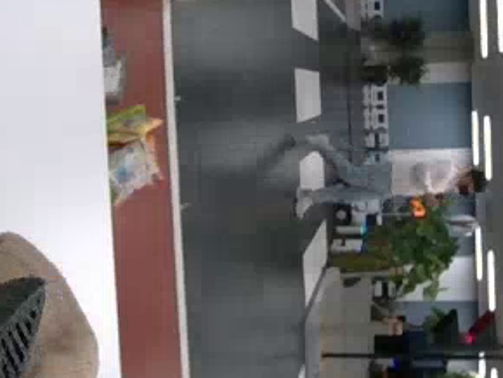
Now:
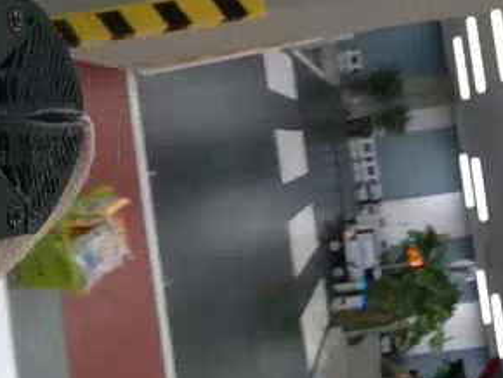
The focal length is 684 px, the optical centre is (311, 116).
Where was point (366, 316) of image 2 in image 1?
[364, 260]
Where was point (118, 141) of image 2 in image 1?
[150, 63]
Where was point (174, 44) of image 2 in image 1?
out of view
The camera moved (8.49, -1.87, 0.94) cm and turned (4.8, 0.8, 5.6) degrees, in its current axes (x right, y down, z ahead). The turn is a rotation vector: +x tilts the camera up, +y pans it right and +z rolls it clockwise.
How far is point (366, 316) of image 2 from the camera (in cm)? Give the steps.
In image 1: (364, 260)
Lens distortion: small
Corrected for the turn = (364, 260) rotated by (-4.8, -0.8, -5.6) degrees = (372, 315)
Shift in x = 372 - 366 = 6 px, too small to triangulate
Estimated depth ≈ 872.9 cm
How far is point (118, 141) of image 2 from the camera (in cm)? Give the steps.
In image 1: (150, 63)
Lens distortion: small
Corrected for the turn = (150, 63) rotated by (-4.8, -0.8, -5.6) degrees = (139, 137)
Shift in x = 139 - 118 = 21 px
Pixels from centre = 139 - 311 = -172 px
Depth = (focal length × move right - pixels from centre × move ahead) / shift = (684 × 8.49 - (-172) × 0.94) / 21 = (5807.16 - (-161.68)) / 21 = 5968.84 / 21 = 284.2 cm
